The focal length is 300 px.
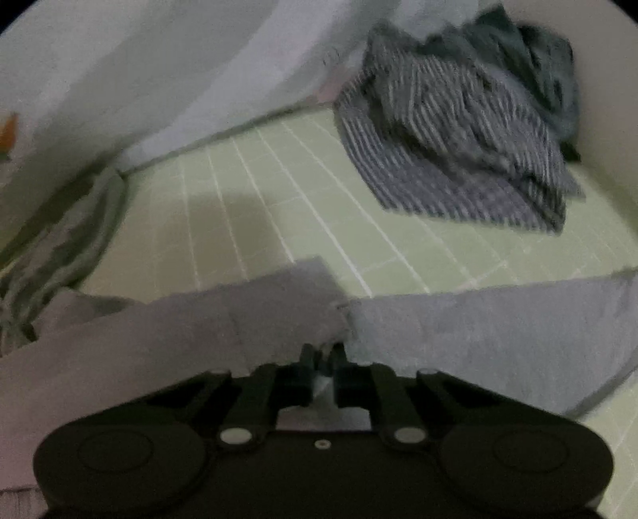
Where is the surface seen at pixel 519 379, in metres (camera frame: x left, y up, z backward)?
(-0.121, -0.066, -0.153)

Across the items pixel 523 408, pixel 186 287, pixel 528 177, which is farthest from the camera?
pixel 528 177

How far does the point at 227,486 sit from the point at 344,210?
0.780 feet

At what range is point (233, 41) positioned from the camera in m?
0.265

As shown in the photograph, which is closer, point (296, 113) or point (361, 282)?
point (361, 282)

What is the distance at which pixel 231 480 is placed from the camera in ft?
0.133

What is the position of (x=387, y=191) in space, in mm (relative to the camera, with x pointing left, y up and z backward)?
(-54, 78, -266)

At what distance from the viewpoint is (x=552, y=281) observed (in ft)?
0.648

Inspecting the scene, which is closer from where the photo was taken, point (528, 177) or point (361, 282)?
point (361, 282)

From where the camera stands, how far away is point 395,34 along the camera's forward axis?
369 millimetres

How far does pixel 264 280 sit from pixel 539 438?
0.633 ft

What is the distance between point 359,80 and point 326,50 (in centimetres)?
7.8

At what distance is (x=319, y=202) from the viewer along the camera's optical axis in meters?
0.264

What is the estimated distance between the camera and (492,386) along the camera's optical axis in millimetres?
153

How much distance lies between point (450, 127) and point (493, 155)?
1.98 inches

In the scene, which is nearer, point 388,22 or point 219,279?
point 219,279

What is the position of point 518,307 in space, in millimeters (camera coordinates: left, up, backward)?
(-139, -24, -185)

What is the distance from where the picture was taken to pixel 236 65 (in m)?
0.294

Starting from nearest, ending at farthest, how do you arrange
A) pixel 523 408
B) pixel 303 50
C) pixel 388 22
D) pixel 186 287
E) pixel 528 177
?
pixel 523 408 → pixel 186 287 → pixel 528 177 → pixel 303 50 → pixel 388 22

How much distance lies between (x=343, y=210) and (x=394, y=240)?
0.177 ft

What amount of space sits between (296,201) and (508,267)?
0.193m

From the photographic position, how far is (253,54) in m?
0.291

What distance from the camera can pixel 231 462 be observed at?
45mm
